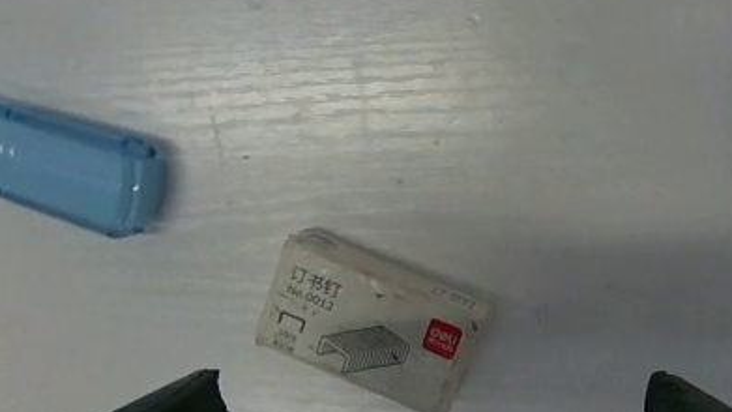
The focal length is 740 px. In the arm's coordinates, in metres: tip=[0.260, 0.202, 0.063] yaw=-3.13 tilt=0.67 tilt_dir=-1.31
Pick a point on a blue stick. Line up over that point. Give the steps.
Blue stick: at (15, 158)
Where the gripper would land: (463, 348)
Offset right in the picture ≈ -0.118 m
Offset up in the picture ≈ 0.044 m
Picture right, in the arm's axes = (cos(yaw), sin(yaw)) = (cos(-3.13), sin(-3.13)) = (-1.000, -0.012)
Picture up, in the arm's axes = (-sin(yaw), cos(yaw)) = (0.012, -1.000)
Move = offset right × picture right + offset up × picture up = -0.118 × (-1.000, -0.012) + 0.044 × (0.012, -1.000) = (0.119, -0.043) m
Target = tip + move = (0.260, 0.202) + (0.119, -0.043) = (0.379, 0.159) m
Length of the move = √(0.119² + (-0.043)²) = 0.127 m
Already lined up (within 0.02 m)? 0.127 ≥ 0.02, so no
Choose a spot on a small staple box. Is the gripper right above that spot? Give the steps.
Small staple box: at (375, 323)
Where the gripper would land: (463, 348)
Offset right in the picture ≈ -0.022 m
Offset up in the picture ≈ 0.005 m
Picture right, in the arm's axes = (cos(yaw), sin(yaw)) = (cos(-3.13), sin(-3.13)) = (-1.000, -0.012)
Picture up, in the arm's axes = (-sin(yaw), cos(yaw)) = (0.012, -1.000)
Move = offset right × picture right + offset up × picture up = -0.022 × (-1.000, -0.012) + 0.005 × (0.012, -1.000) = (0.022, -0.005) m
Target = tip + move = (0.260, 0.202) + (0.022, -0.005) = (0.282, 0.197) m
Length of the move = √(0.022² + (-0.005)²) = 0.023 m
Lined up (within 0.02 m)? 0.023 ≥ 0.02, so no
